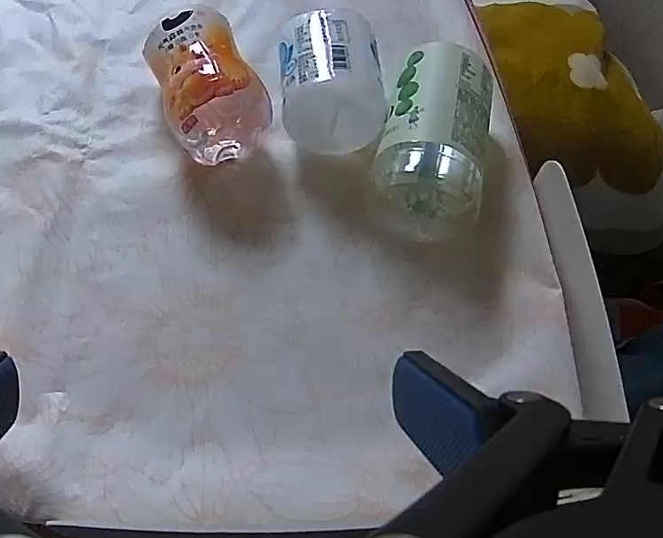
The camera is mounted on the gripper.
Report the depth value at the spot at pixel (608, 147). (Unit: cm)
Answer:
It's about 61.2 centimetres away.
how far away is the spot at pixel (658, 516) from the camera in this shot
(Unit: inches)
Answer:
Roughly 2.5 inches from the viewpoint.
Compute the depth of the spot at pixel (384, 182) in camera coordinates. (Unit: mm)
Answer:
349 millimetres from the camera.
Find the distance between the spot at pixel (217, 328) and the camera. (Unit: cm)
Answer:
33.4 centimetres or so.
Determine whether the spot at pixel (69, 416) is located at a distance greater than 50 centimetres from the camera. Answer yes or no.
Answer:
No
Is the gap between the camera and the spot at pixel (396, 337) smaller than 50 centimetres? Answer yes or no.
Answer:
Yes
